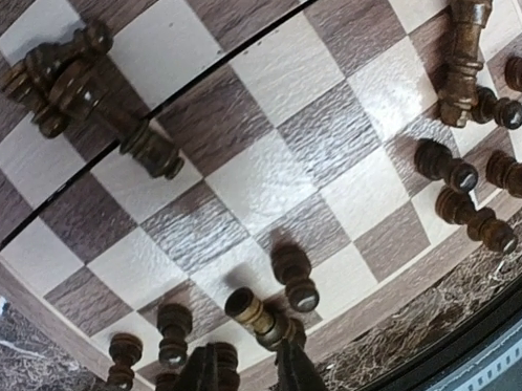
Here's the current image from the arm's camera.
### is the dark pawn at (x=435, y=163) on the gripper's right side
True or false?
true

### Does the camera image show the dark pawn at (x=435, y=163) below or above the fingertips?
In the camera image, the dark pawn at (x=435, y=163) is above the fingertips.

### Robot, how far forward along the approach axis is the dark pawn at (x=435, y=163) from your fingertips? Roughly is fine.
2 inches or so.

